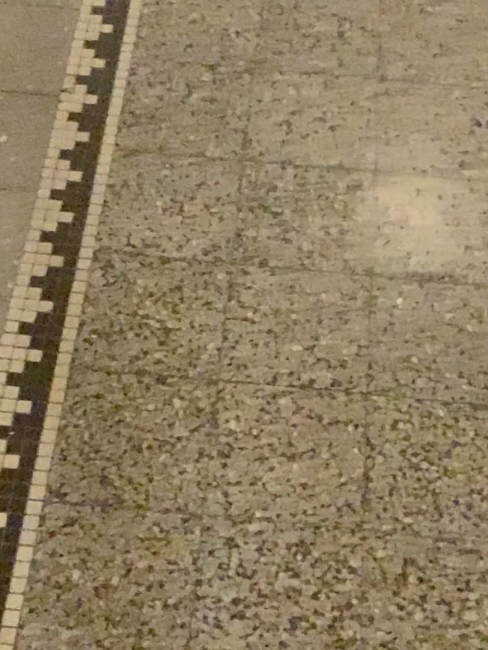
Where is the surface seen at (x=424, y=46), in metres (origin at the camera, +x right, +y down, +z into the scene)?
(0.30, -0.46, 1.98)

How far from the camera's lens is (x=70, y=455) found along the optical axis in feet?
4.97

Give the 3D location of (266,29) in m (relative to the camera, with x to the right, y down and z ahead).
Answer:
(0.04, -0.49, 1.99)

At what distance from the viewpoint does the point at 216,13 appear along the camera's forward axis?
2.01 m

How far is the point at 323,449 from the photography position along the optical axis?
5.01 feet

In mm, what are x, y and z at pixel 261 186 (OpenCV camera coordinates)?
(26, -208, 1790)

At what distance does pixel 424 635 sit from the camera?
1.39 metres

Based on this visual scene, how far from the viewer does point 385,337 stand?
1636 millimetres

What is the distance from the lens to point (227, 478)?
150 cm

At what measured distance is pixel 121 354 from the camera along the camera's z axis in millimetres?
1606

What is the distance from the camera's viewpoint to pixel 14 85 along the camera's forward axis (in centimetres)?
189

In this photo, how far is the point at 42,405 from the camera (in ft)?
5.11
